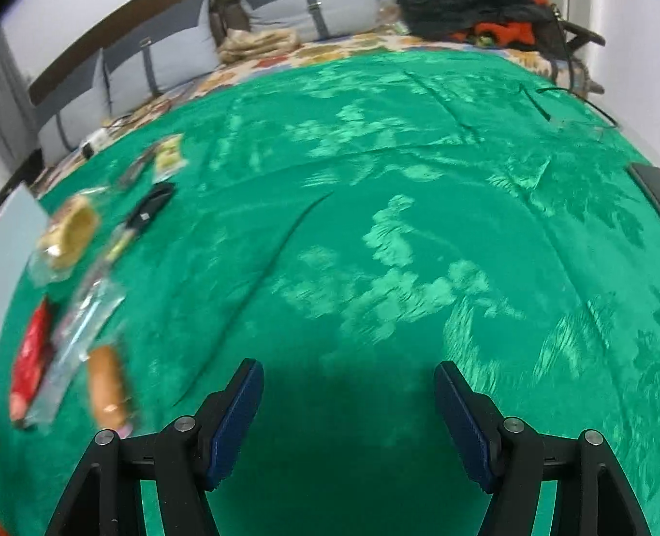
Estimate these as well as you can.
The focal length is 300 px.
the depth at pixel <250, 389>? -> Looks like 10.2 centimeters.
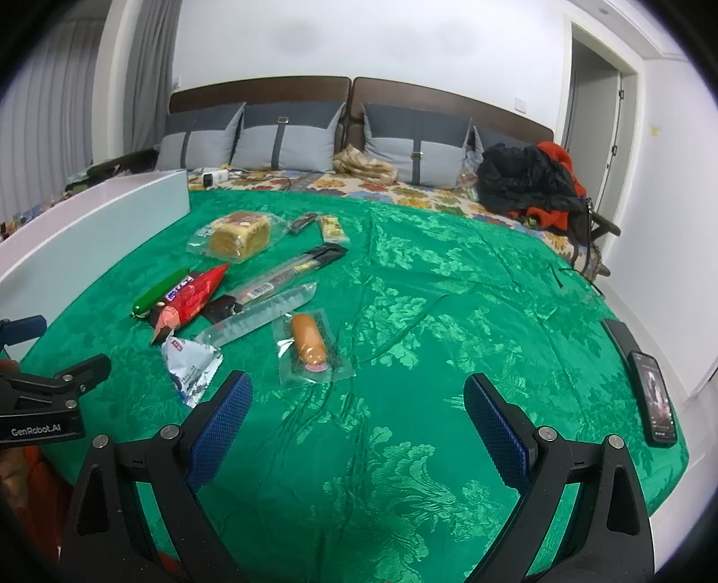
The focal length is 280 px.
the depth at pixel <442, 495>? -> Looks like 14.5 centimeters.
